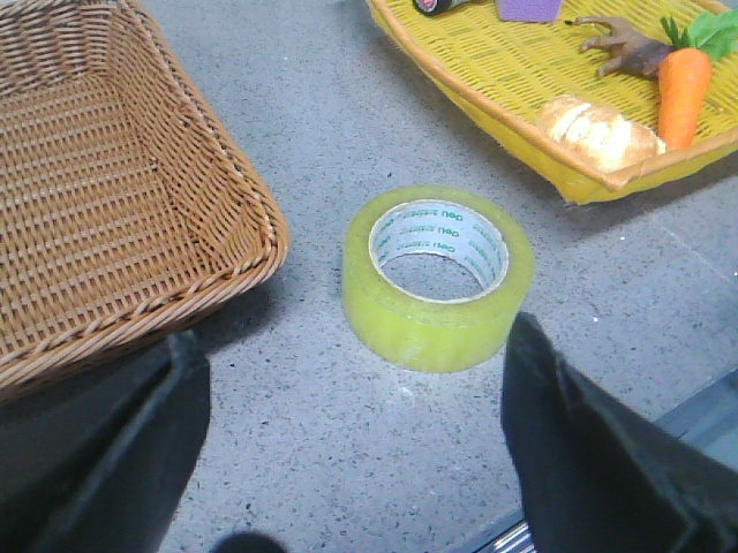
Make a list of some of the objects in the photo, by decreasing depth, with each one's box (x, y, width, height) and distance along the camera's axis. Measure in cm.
- yellow basket: [367, 0, 371, 204]; 53.8 cm
- brown toy animal: [567, 15, 106, 63]; 52.7 cm
- orange toy carrot: [658, 9, 80, 141]; 47.3 cm
- bread roll: [537, 94, 130, 78]; 39.0 cm
- brown wicker basket: [0, 0, 288, 399]; 37.9 cm
- green tape roll: [342, 185, 193, 187]; 30.1 cm

